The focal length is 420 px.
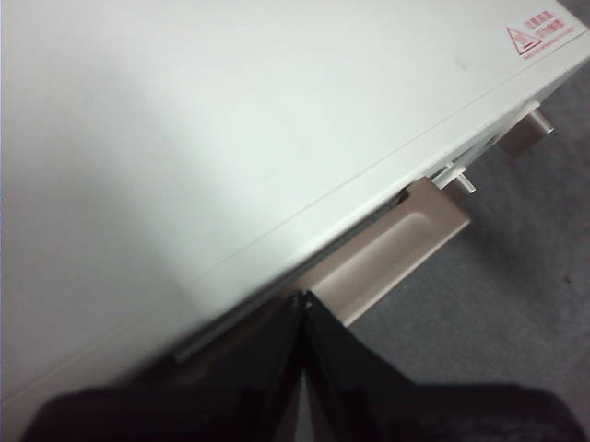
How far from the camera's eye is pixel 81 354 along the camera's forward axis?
0.110 metres

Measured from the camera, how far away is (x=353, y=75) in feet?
0.549

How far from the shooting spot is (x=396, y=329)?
347 millimetres

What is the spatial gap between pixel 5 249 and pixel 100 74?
0.065 meters

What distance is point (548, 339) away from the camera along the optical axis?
0.375 metres

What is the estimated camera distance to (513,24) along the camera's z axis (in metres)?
0.202

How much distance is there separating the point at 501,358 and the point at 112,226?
0.343 metres

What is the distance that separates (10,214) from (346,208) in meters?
0.102

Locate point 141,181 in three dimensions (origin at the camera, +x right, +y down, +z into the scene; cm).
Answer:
(-5.0, -1.3, 13.2)

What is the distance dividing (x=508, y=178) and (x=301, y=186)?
0.374 m

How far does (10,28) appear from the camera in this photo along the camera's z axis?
143mm

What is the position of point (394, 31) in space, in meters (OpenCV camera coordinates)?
(0.040, -0.082, 0.182)

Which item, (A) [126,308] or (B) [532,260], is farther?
(B) [532,260]

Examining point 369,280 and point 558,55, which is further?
point 558,55

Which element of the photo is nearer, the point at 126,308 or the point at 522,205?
the point at 126,308

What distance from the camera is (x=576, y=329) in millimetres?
385

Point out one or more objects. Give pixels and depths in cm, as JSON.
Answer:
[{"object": "handle", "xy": [397, 249], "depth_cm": 15.5}]

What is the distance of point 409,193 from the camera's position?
6.63 inches
